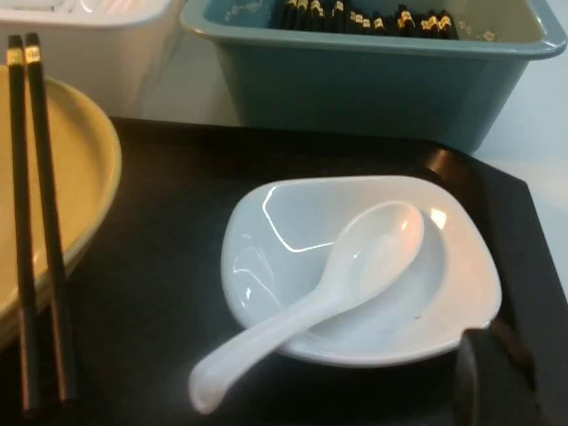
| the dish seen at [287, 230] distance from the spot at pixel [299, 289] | 3.4 centimeters. |
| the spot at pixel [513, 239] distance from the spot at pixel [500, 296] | 5.4 centimeters. |
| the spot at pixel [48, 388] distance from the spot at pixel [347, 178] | 17.5 centimeters. |
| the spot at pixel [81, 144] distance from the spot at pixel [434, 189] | 17.7 centimeters. |
